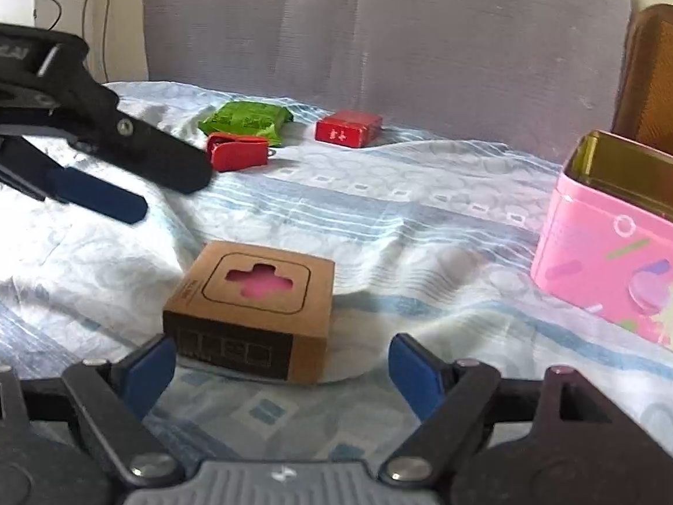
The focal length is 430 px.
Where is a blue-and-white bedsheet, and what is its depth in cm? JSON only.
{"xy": [430, 226], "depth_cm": 28.0}
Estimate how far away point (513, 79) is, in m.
0.429
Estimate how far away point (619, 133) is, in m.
0.372
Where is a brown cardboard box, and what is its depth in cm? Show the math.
Location: (250, 310)
Endpoints: (171, 296), (328, 322)
Apparent size = √((328 − 171)² + (322 − 296)²) = 159 px
Real size ≈ 6.2 cm
Distance from the camera = focal length × real size ÷ apparent size = 430 × 6.2 ÷ 159 = 16.8 cm
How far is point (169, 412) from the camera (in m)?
0.144
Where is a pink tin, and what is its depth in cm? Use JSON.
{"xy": [627, 249], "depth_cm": 17.2}
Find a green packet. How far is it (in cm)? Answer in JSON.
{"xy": [243, 118], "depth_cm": 43.5}
